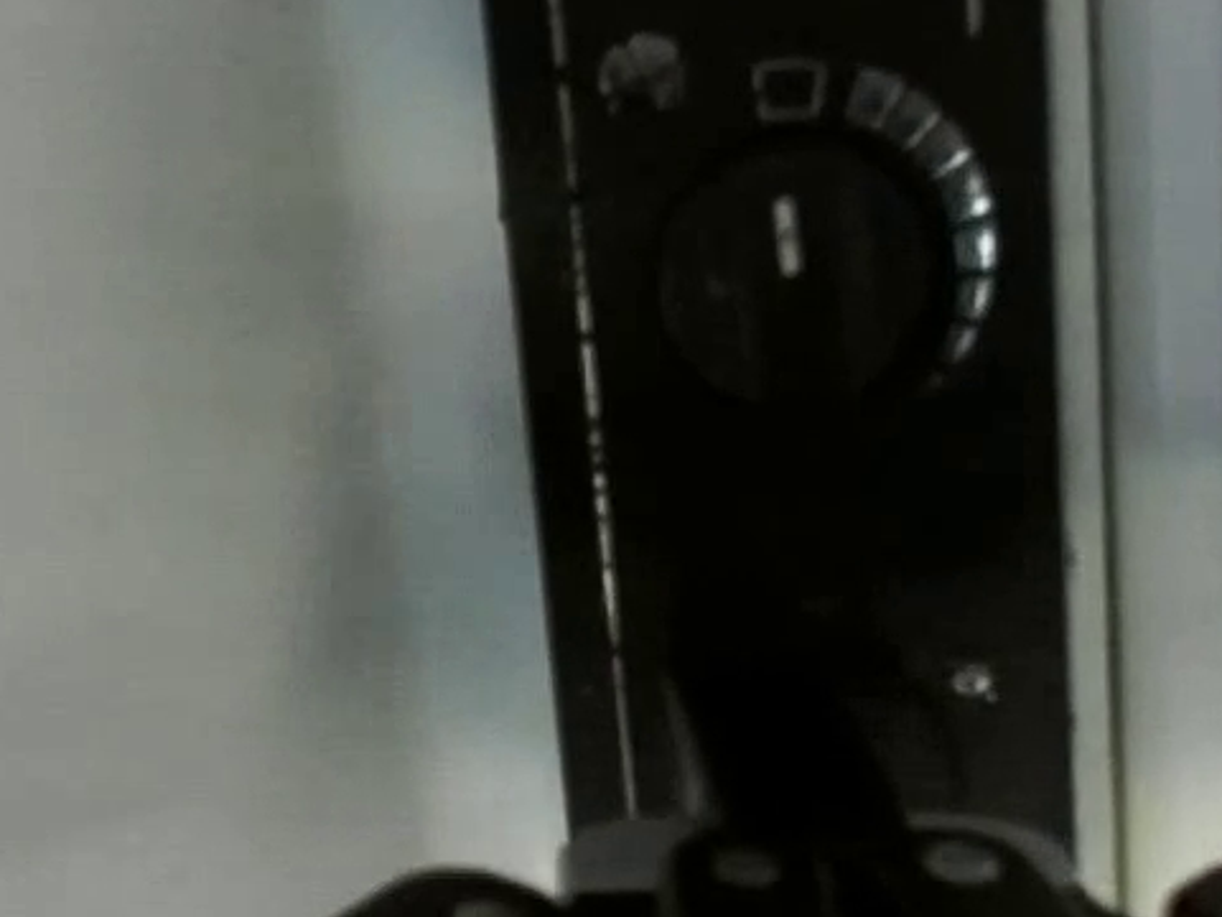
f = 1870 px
Check whether the width of the round dark knob is under 0.011 meters. (yes/no) Answer: no
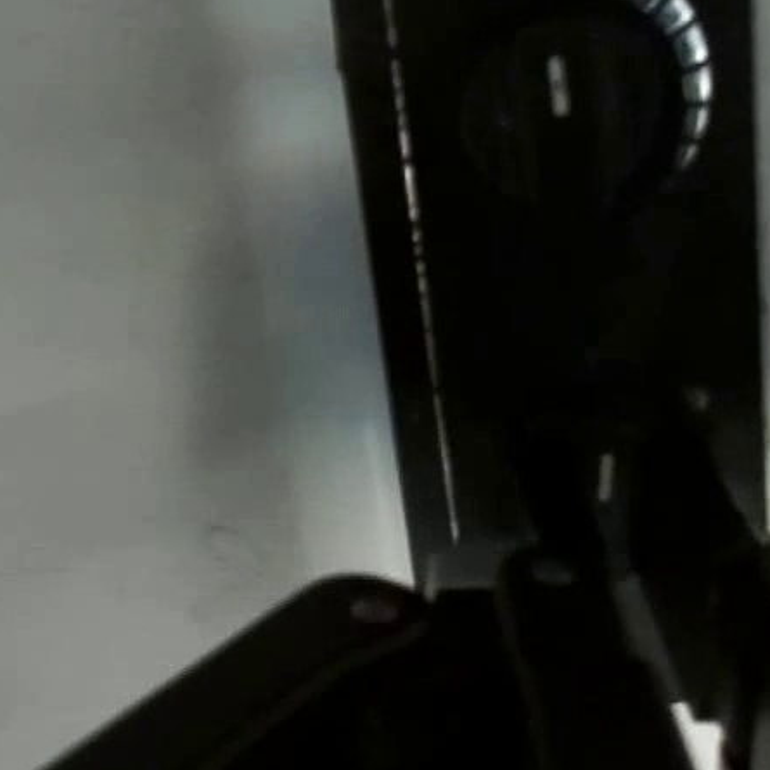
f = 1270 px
Check whether the width of the round knob is under 0.045 meters. (yes/no) Answer: yes
